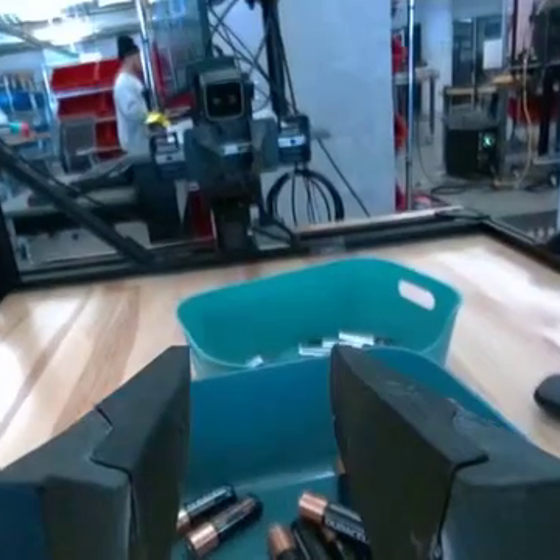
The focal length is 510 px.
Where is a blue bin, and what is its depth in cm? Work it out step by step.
Location: (369, 296)
Edges: (181, 322), (458, 307)
Size in the image = √((458 - 181)² + (322 - 307)²) = 277 px
Actual size ≈ 23.1 cm
Distance from the camera = focal length · actual size / size in the image = 510 · 23.1 / 277 = 42.5 cm
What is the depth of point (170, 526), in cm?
8.4
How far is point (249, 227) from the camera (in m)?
0.77
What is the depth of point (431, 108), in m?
3.85
